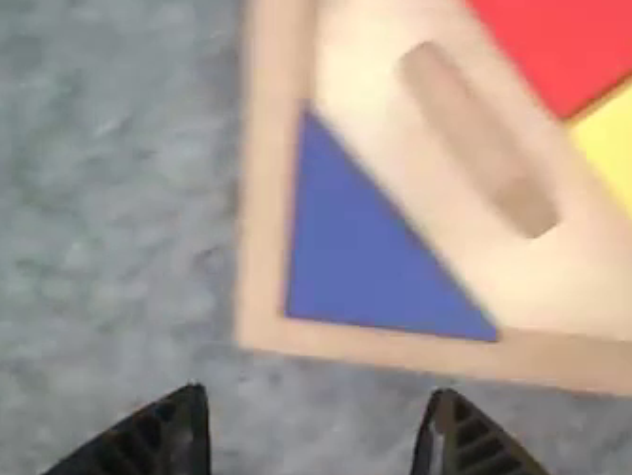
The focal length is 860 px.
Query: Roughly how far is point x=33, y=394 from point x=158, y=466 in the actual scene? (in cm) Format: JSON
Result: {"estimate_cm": 12.7}
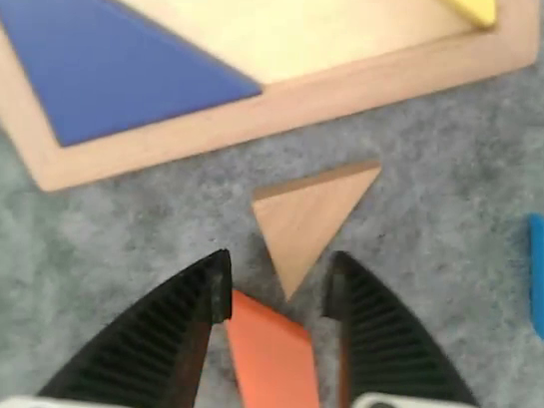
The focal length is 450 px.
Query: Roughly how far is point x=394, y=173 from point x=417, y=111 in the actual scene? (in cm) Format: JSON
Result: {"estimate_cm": 1.9}
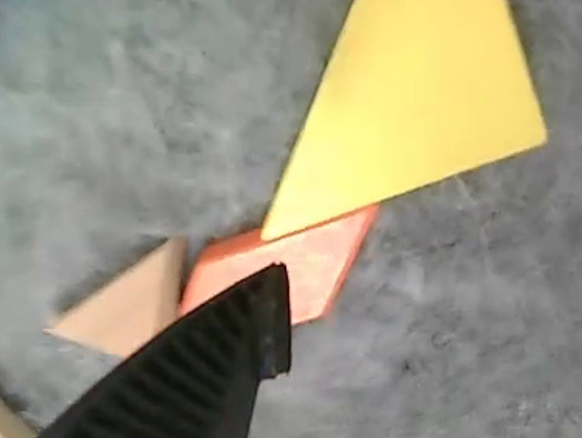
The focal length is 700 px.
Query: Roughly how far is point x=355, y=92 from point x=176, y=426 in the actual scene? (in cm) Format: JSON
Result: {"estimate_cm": 8.7}
